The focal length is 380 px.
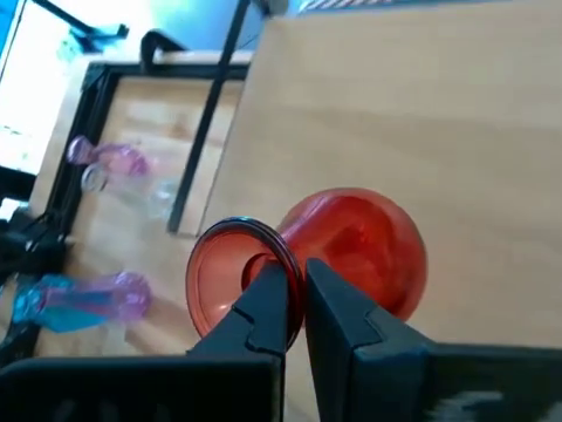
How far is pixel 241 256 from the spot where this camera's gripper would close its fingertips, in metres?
0.020

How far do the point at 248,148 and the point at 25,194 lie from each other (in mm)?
914

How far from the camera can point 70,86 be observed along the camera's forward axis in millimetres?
750

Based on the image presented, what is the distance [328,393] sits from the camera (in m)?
0.076

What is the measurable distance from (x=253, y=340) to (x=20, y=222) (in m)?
0.823

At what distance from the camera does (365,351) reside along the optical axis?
0.060m

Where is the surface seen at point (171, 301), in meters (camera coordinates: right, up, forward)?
(-0.153, -0.126, 0.520)

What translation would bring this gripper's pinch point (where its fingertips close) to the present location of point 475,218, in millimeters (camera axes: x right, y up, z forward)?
(105, 15, 110)

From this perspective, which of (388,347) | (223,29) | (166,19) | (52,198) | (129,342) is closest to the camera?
(388,347)

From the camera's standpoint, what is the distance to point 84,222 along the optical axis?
66.0cm

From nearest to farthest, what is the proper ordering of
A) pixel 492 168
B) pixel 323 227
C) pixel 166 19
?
pixel 323 227
pixel 492 168
pixel 166 19

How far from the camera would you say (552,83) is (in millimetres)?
213

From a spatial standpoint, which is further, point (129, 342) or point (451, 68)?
point (129, 342)

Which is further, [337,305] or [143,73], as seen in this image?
[143,73]

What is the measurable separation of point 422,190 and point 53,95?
303.1 cm

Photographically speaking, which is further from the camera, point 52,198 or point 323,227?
point 52,198

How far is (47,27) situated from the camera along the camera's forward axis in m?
2.790

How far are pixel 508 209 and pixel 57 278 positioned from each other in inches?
27.20

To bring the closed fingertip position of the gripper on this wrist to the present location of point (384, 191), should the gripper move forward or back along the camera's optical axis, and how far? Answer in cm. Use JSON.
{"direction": "forward", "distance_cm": 13.9}

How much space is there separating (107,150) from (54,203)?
23.3cm

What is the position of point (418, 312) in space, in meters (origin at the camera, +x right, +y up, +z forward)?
(0.080, -0.059, 0.226)

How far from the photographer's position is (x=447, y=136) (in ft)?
0.773

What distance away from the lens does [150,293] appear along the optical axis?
1.781 ft

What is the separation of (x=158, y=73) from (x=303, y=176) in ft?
1.479

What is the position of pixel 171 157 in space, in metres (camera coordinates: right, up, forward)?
(-0.168, 0.081, 0.574)

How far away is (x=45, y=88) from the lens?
267.8 cm

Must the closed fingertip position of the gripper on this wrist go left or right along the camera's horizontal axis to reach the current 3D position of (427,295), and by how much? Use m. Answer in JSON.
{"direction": "right", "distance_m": 0.081}
